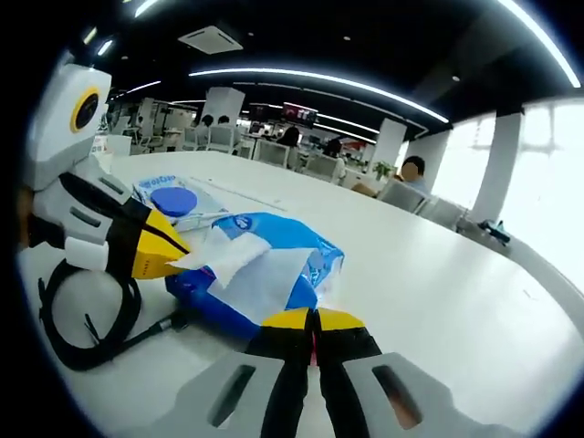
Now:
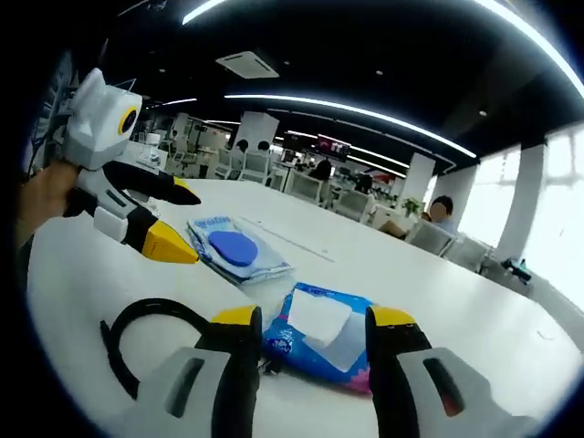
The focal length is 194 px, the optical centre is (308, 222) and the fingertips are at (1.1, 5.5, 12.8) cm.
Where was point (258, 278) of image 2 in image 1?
[188, 224]
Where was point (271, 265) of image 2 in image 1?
[206, 211]
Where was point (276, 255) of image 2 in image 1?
[217, 204]
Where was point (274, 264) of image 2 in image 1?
[210, 210]
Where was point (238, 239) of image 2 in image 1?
[180, 193]
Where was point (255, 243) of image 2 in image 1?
[196, 194]
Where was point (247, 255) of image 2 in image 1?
[185, 206]
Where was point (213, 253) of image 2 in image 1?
[151, 206]
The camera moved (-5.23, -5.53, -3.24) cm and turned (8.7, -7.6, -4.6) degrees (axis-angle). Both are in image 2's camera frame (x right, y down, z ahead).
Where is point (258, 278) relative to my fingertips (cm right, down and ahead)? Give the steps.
Match in image 1: (188, 224)
Lens distortion: too large to triangulate
Estimated depth ≈ 27.3 cm
Right of the camera ≈ -7.5 cm
Down from the camera ≈ 8.5 cm
From the fingertips = (right, down, depth) - fingertips = (-7.5, 8.5, 27.3) - (1.1, 5.5, 12.8) = (-8.6, 3.0, 14.5) cm
Between the fingers? no
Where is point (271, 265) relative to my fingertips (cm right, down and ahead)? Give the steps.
Match in image 1: (206, 211)
Lens distortion: too large to triangulate
Estimated depth ≈ 31.4 cm
Right of the camera ≈ -6.3 cm
Down from the camera ≈ 7.2 cm
From the fingertips = (right, down, depth) - fingertips = (-6.3, 7.2, 31.4) - (1.1, 5.5, 12.8) = (-7.4, 1.7, 18.6) cm
Between the fingers? no
